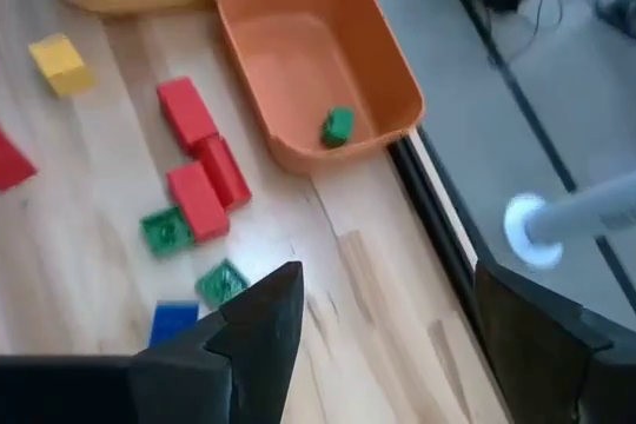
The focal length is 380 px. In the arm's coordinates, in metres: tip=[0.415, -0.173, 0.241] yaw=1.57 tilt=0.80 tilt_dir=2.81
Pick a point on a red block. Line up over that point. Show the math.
Red block: at (192, 190)
Where the gripper would land: (271, 337)
Error right in the image: about -0.079 m
Error up in the image: about 0.110 m
Image right, in the arm's axes = (cos(yaw), sin(yaw)) = (cos(1.57), sin(1.57)) = (0.001, 1.000)
Image up, in the arm's axes = (-sin(yaw), cos(yaw)) = (-1.000, 0.001)
Move = error right * image right + error up * image up = -0.079 * (0.001, 1.000) + 0.110 * (-1.000, 0.001) = (-0.110, -0.079) m
Goal = tip + move = (0.415, -0.173) + (-0.110, -0.079) = (0.305, -0.252) m
Length of the move = sqrt((-0.110)^2 + (-0.079)^2) = 0.135 m
Already lined up (within 0.02 m)? 0.135 >= 0.02, so no
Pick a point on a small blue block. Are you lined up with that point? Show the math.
Small blue block: at (176, 313)
Where the gripper would land: (271, 337)
Error right in the image: about -0.078 m
Error up in the image: about 0.014 m
Image right, in the arm's axes = (cos(yaw), sin(yaw)) = (cos(1.57), sin(1.57)) = (0.001, 1.000)
Image up, in the arm's axes = (-sin(yaw), cos(yaw)) = (-1.000, 0.001)
Move = error right * image right + error up * image up = -0.078 * (0.001, 1.000) + 0.014 * (-1.000, 0.001) = (-0.014, -0.078) m
Goal = tip + move = (0.415, -0.173) + (-0.014, -0.078) = (0.401, -0.251) m
Length of the move = sqrt((-0.014)^2 + (-0.078)^2) = 0.079 m
Lined up (within 0.02 m)? 0.079 >= 0.02, so no
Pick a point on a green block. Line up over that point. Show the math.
Green block: at (169, 233)
Where the gripper would land: (271, 337)
Error right in the image: about -0.092 m
Error up in the image: about 0.076 m
Image right, in the arm's axes = (cos(yaw), sin(yaw)) = (cos(1.57), sin(1.57)) = (0.001, 1.000)
Image up, in the arm's axes = (-sin(yaw), cos(yaw)) = (-1.000, 0.001)
Move = error right * image right + error up * image up = -0.092 * (0.001, 1.000) + 0.076 * (-1.000, 0.001) = (-0.076, -0.092) m
Goal = tip + move = (0.415, -0.173) + (-0.076, -0.092) = (0.339, -0.265) m
Length of the move = sqrt((-0.076)^2 + (-0.092)^2) = 0.119 m
Already lined up (within 0.02 m)? 0.119 >= 0.02, so no
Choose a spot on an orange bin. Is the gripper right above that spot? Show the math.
Orange bin: at (319, 60)
Where the gripper would land: (271, 337)
Error right in the image: about 0.024 m
Error up in the image: about 0.289 m
Image right, in the arm's axes = (cos(yaw), sin(yaw)) = (cos(1.57), sin(1.57)) = (0.001, 1.000)
Image up, in the arm's axes = (-sin(yaw), cos(yaw)) = (-1.000, 0.001)
Move = error right * image right + error up * image up = 0.024 * (0.001, 1.000) + 0.289 * (-1.000, 0.001) = (-0.289, 0.024) m
Goal = tip + move = (0.415, -0.173) + (-0.289, 0.024) = (0.126, -0.149) m
Length of the move = sqrt((-0.289)^2 + 0.024^2) = 0.290 m
Lined up (within 0.02 m)? 0.290 >= 0.02, so no
